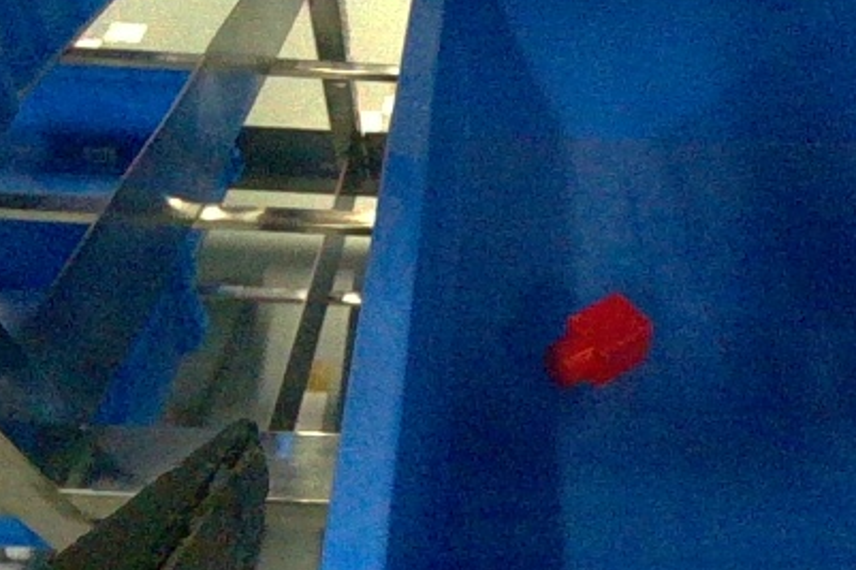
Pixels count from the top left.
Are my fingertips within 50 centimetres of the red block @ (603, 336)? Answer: yes
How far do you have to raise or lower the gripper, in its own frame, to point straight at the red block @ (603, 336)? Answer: down: 20.0 centimetres
